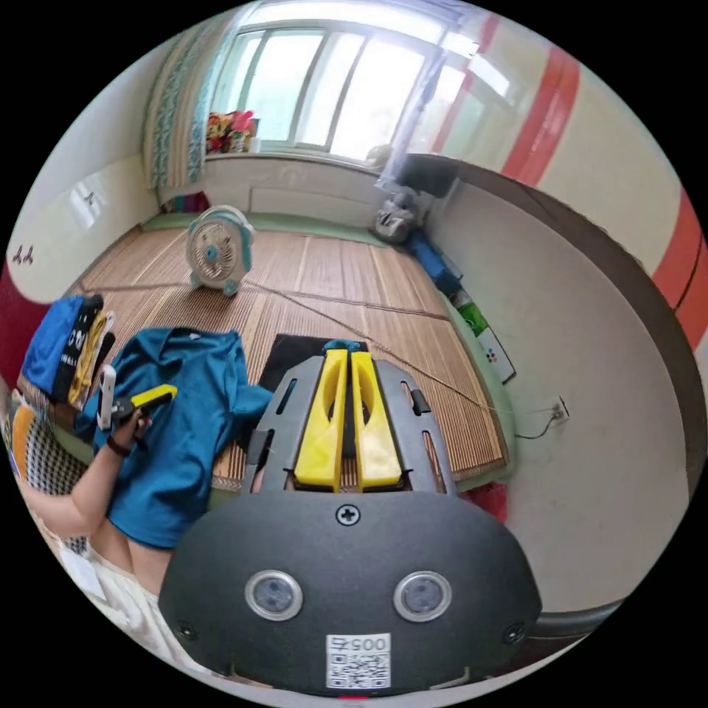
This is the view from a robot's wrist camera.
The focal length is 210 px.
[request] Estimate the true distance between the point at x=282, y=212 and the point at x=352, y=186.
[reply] 53.6 centimetres.
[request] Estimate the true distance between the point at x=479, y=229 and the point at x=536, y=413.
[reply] 101.4 centimetres.
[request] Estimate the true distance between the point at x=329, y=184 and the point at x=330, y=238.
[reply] 47.2 centimetres.
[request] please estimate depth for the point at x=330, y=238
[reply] 112.9 centimetres.
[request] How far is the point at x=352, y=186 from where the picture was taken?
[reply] 115.7 centimetres.
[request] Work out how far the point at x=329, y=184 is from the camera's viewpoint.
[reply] 112.8 centimetres.
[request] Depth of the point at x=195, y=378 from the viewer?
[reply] 44.9 centimetres.
